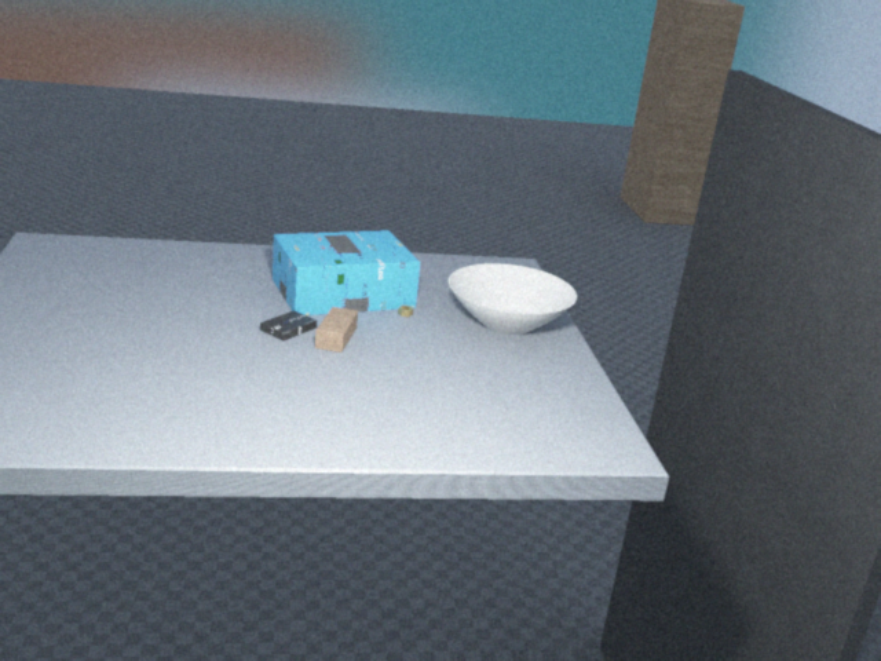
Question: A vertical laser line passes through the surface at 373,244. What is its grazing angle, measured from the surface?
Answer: 90 degrees

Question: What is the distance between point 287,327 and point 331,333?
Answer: 59mm

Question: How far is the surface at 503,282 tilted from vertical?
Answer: 44 degrees

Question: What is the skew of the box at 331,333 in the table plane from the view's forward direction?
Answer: 7 degrees

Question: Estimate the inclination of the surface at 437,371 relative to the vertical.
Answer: 90 degrees

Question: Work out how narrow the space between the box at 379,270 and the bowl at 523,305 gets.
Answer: 37mm

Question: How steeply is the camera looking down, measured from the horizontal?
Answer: 24 degrees

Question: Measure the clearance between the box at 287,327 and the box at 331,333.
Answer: 12mm

